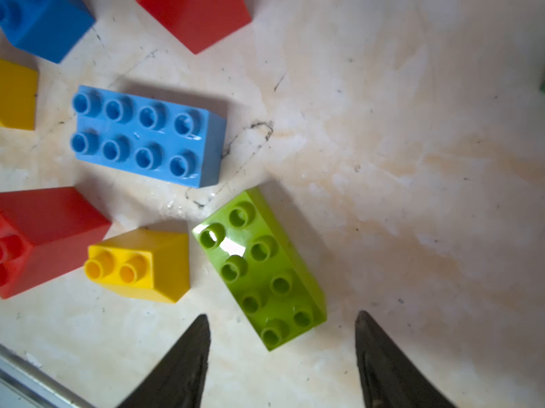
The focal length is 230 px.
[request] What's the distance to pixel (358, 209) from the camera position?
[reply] 108 millimetres.
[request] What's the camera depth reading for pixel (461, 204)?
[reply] 100 millimetres.
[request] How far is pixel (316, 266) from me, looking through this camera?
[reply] 116 millimetres.
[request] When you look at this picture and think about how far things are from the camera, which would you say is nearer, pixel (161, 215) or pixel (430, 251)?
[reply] Pixel (430, 251).
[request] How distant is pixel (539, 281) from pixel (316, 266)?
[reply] 98 millimetres.
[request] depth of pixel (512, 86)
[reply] 91 millimetres.
